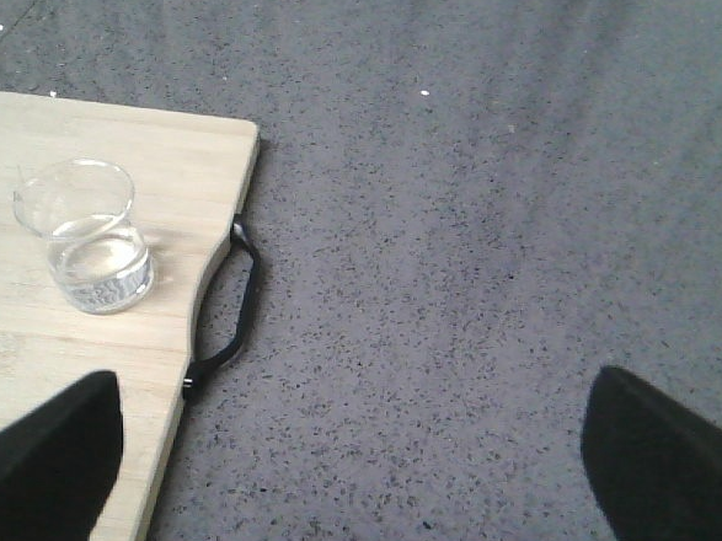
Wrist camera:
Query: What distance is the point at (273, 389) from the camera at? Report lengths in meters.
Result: Its depth is about 0.297m.
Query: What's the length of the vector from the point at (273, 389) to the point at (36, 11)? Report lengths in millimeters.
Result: Just about 393mm.
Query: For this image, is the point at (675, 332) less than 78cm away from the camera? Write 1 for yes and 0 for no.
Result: 1
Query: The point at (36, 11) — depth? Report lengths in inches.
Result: The depth is 19.1in.
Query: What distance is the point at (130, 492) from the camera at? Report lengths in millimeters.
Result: I'd say 245mm.
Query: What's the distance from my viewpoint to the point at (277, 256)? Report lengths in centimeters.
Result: Close to 34.9cm.
